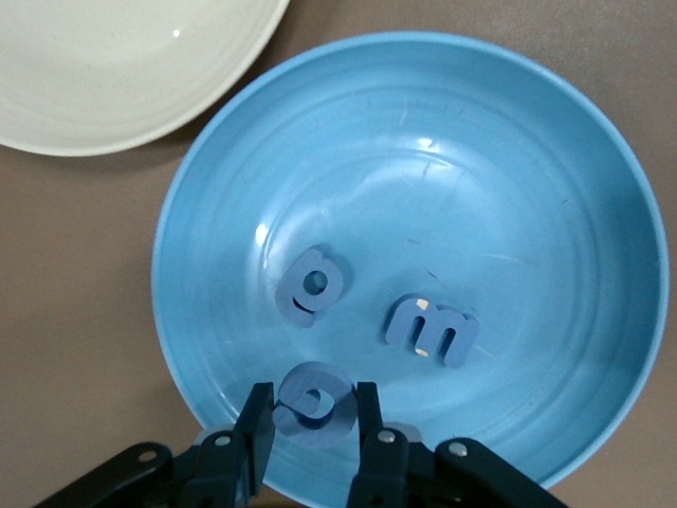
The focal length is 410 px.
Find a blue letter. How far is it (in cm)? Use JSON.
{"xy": [310, 400], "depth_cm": 15.3}
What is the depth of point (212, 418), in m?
0.18
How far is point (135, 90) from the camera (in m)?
0.17
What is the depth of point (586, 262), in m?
0.17
